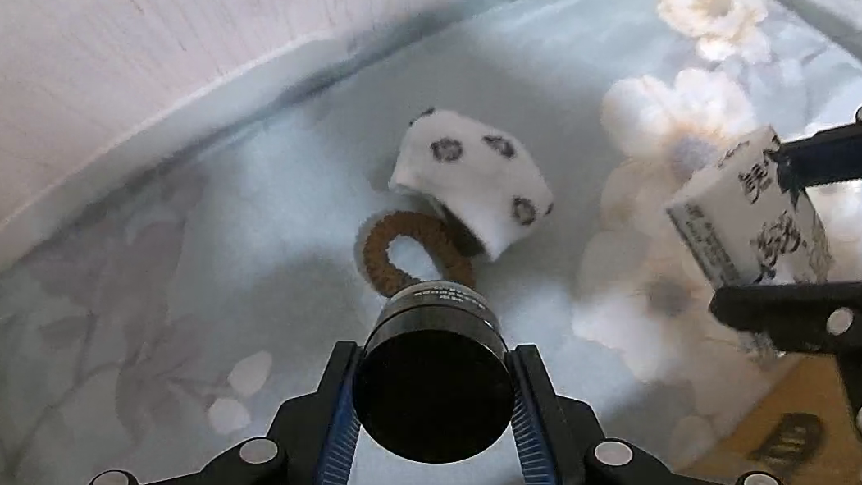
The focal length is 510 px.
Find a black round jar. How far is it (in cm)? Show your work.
Location: (431, 398)
Endpoints: (355, 372), (510, 372)
Size in pixels = 510 - 355 = 155 px
Physical size ≈ 3.3 cm
Depth = focal length × physical size / size in pixels = 510 × 3.3 / 155 = 10.9 cm
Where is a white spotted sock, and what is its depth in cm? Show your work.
Location: (478, 187)
Endpoints: (405, 131), (539, 224)
Size in pixels = √((539 - 405)² + (224 - 131)²) = 163 px
Physical size ≈ 6.9 cm
Depth = focal length × physical size / size in pixels = 510 × 6.9 / 163 = 21.6 cm
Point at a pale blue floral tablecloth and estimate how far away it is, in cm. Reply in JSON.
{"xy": [149, 253], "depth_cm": 22.7}
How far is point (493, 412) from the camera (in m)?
0.109
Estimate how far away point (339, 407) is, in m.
0.098
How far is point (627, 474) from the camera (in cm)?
7.3
